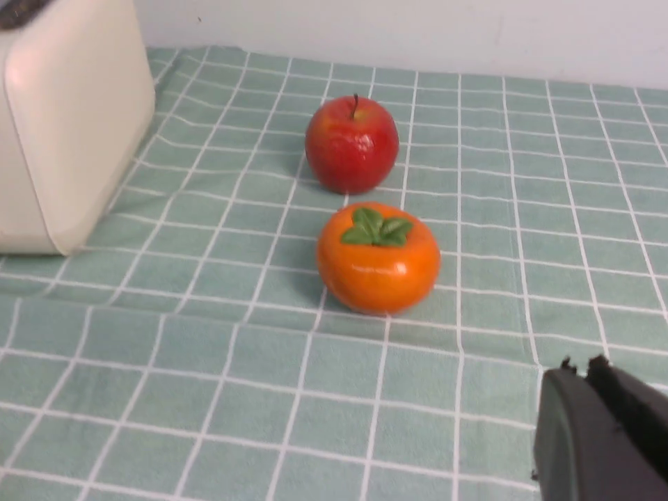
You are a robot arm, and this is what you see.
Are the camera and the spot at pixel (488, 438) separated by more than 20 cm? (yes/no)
Yes
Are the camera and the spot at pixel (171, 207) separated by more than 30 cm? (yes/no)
Yes
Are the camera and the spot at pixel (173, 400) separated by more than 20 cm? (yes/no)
Yes
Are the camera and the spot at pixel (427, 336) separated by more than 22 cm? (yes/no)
Yes
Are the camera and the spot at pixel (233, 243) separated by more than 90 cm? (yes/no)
No
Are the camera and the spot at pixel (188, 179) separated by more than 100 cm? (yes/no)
No
